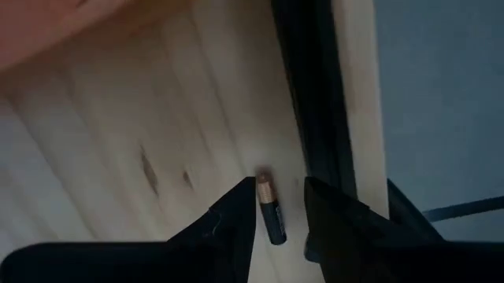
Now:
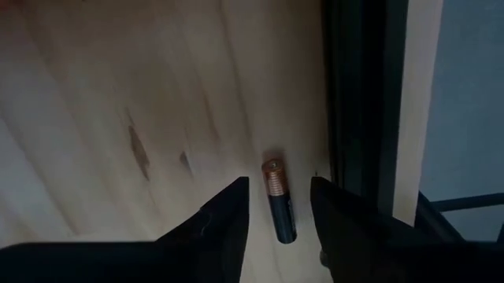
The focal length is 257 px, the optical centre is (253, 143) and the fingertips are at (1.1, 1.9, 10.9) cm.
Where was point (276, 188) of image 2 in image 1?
[266, 196]
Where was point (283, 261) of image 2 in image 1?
[277, 261]
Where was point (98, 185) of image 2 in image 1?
[117, 202]
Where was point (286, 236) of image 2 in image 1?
[276, 238]
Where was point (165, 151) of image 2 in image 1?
[171, 169]
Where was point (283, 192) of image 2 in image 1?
[272, 200]
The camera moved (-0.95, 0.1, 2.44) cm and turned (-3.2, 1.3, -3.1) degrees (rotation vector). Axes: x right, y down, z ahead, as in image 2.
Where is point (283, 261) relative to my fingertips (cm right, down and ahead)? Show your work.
In image 1: (277, 261)
Lens distortion: small
Without the rotation = (277, 261) rotated by (3.2, -1.3, 3.1) degrees = (265, 245)
Shift in x = 265 − 283 = -18 px
Pixels from centre = 265 − 253 = 12 px
Depth = (focal length × move right − pixels from centre × move ahead) / shift = (257 × (-0.95) − 12 × 2.44) / (-18) = (-244.15 − 29.28) / (-18) = -273.43 / (-18) = 15.2 cm
Right of the camera = (x − centre x) × depth / focal length = (283 − 253) × 15.2 / 257 = 1.8 cm
Down from the camera = (y − centre y) × depth / focal length = (261 − 143) × 15.2 / 257 = 7.0 cm
Offset = (right, down, depth) − fingertips = (1.8, 7.0, 15.2) − (1.1, 1.9, 10.9) = (0.7, 5.1, 4.3) cm
Between the fingers? no
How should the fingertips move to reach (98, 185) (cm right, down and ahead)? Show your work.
In image 1: (117, 202)
Lens distortion: small, but the shift is too small to rely on once the turn is undone
Depth ≈ 12.1 cm
Right of the camera = (x − centre x) × depth / focal length = (98 − 253) × 12.1 / 257 = -7.3 cm
Down from the camera = (y − centre y) × depth / focal length = (185 − 143) × 12.1 / 257 = 2.0 cm
Offset = (right, down, depth) − fingertips = (-7.3, 2.0, 12.1) − (1.1, 1.9, 10.9) = (-8.4, 0.1, 1.2) cm
Between the fingers? no
